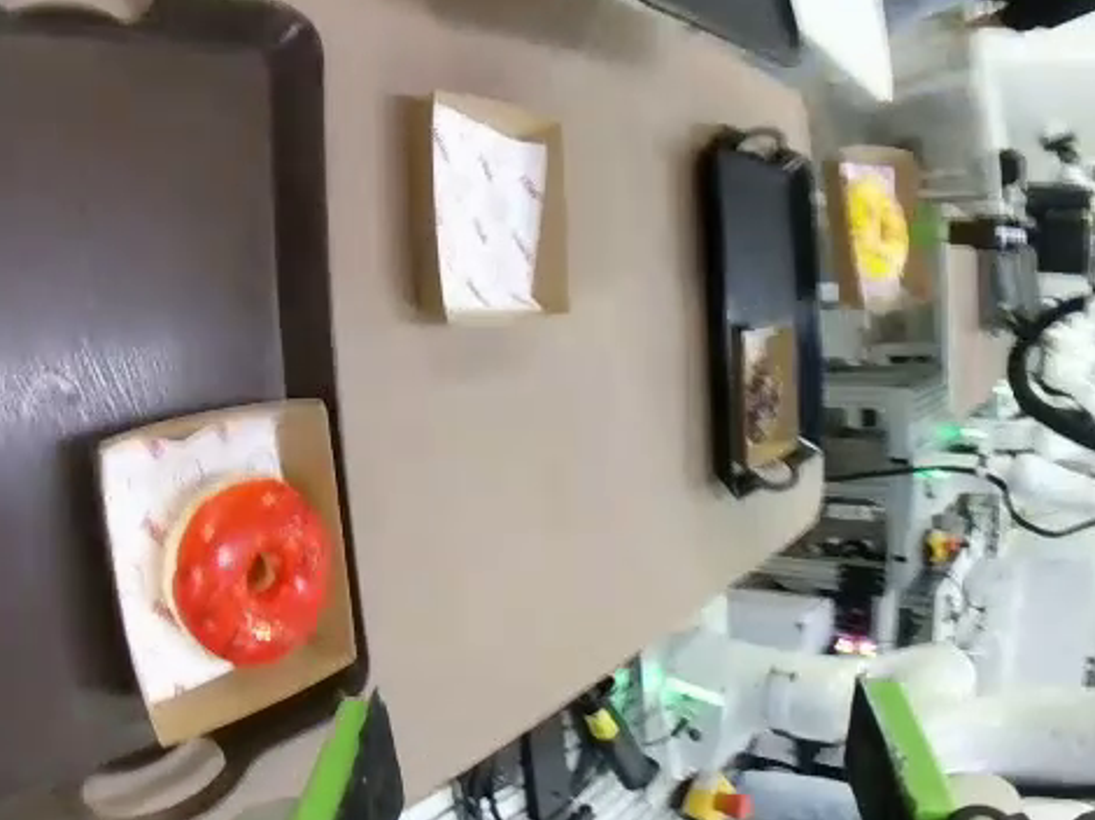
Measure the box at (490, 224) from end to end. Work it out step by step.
Real span ≈ 15.3 cm
Endpoints: (485, 99), (494, 322)
Apparent span = √((494 - 485)² + (322 - 99)²) = 223 px
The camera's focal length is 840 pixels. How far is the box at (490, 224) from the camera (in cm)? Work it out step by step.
Depth = focal length × real span / apparent span = 840 × 15.3 / 223 = 57.6 cm
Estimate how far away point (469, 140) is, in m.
0.541
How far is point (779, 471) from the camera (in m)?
0.989
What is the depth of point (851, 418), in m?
2.390
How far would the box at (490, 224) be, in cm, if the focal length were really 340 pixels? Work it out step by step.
Depth = focal length × real span / apparent span = 340 × 15.3 / 223 = 23.3 cm
